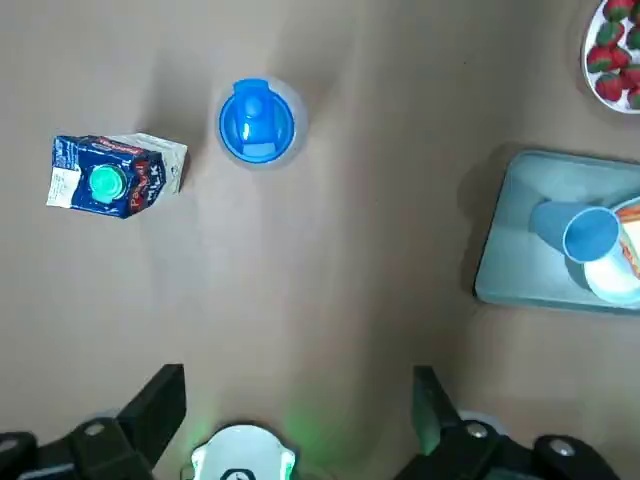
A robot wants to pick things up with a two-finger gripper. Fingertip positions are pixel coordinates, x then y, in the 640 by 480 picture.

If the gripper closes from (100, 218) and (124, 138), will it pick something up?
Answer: Yes

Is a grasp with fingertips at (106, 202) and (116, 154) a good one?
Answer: No

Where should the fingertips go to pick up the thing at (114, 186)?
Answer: [[104, 218], [113, 135]]

